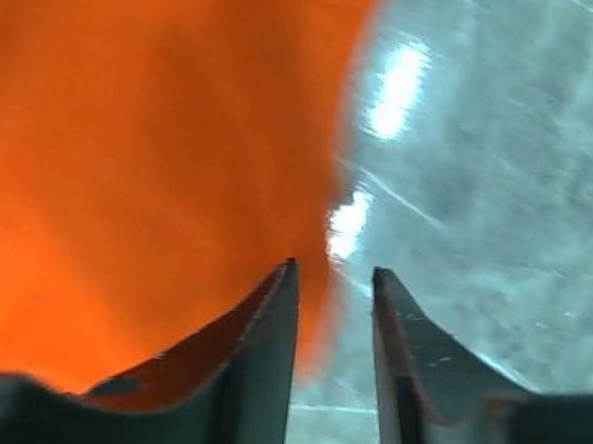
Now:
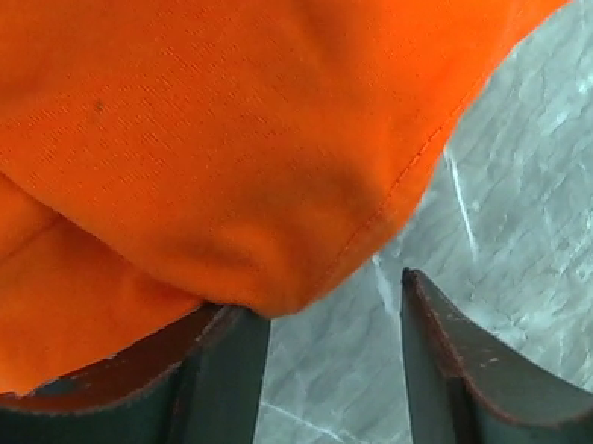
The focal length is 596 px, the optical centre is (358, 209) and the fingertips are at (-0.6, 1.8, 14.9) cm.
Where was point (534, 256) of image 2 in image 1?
[515, 203]
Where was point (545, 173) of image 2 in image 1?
[472, 131]
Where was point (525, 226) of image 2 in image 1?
[484, 183]
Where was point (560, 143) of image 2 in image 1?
[470, 97]
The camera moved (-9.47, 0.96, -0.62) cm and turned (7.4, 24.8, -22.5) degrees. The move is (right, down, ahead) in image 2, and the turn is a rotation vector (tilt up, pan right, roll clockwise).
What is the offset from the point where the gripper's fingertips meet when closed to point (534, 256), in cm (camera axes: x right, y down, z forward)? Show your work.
Same point in image 1: (515, 203)
Lens distortion: small
Corrected for the turn = (515, 203) rotated by (-7.4, -24.8, 22.5) degrees = (234, 289)
Parallax in x = 234 - 534 = -300 px
Pixels from centre = 234 - 358 = -124 px
Depth = (focal length * move right - pixels from centre * move ahead) / parallax = (596 * (-9.47) - (-124) * (-0.62)) / (-300) = (-5644.12 - 76.88) / (-300) = -5721 / (-300) = 19.1 cm
Right of the camera = (x - centre x) * depth / focal length = (534 - 358) * 19.1 / 596 = 5.6 cm
Down from the camera = (y - centre y) * depth / focal length = (256 - 209) * 19.1 / 596 = 1.5 cm
Offset = (right, down, depth) - fingertips = (5.6, 1.5, 19.1) - (-0.6, 1.8, 14.9) = (6.2, -0.3, 4.2) cm
Between the fingers? no
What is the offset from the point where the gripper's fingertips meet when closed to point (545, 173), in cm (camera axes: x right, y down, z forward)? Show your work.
Same point in image 1: (472, 131)
Lens distortion: small
Corrected for the turn = (472, 131) rotated by (-7.4, -24.8, 22.5) degrees = (222, 206)
Parallax in x = 222 - 545 = -323 px
Pixels from centre = 222 - 358 = -136 px
Depth = (focal length * move right - pixels from centre * move ahead) / parallax = (596 * (-9.47) - (-136) * (-0.62)) / (-323) = (-5644.12 - 84.32) / (-323) = -5728.44 / (-323) = 17.7 cm
Right of the camera = (x - centre x) * depth / focal length = (545 - 358) * 17.7 / 596 = 5.6 cm
Down from the camera = (y - centre y) * depth / focal length = (173 - 209) * 17.7 / 596 = -1.1 cm
Offset = (right, down, depth) - fingertips = (5.6, -1.1, 17.7) - (-0.6, 1.8, 14.9) = (6.2, -2.9, 2.8) cm
Between the fingers? no
